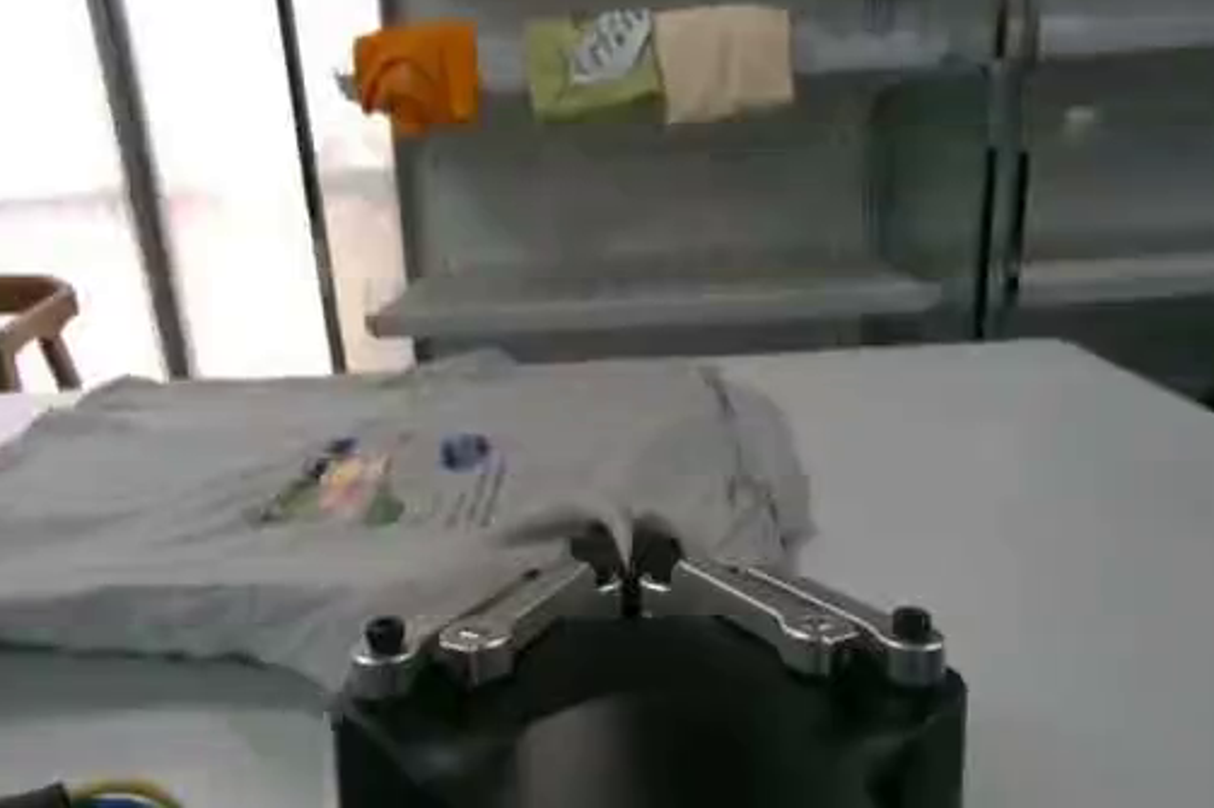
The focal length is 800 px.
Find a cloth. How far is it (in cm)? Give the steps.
Position in the image: (725, 44)
Edges: (658, 68), (790, 55)
Span in pixels = √((790 - 658)² + (68 - 55)²) = 133 px
Actual span ≈ 19.1 cm
Depth = focal length · actual span / span in pixels = 800 · 19.1 / 133 = 114.9 cm
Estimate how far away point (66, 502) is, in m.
0.502
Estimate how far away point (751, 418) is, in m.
0.561
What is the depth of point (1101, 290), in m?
1.231
